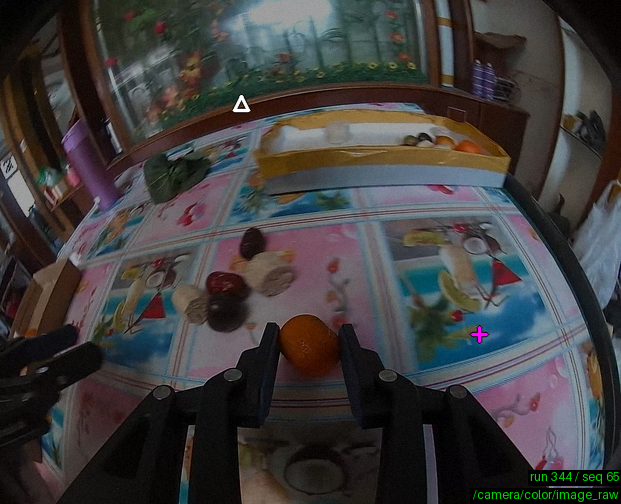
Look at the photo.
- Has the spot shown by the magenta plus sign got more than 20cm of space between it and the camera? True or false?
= false
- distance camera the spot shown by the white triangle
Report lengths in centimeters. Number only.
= 94.0
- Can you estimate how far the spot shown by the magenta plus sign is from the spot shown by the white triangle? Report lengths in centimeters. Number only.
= 125.9
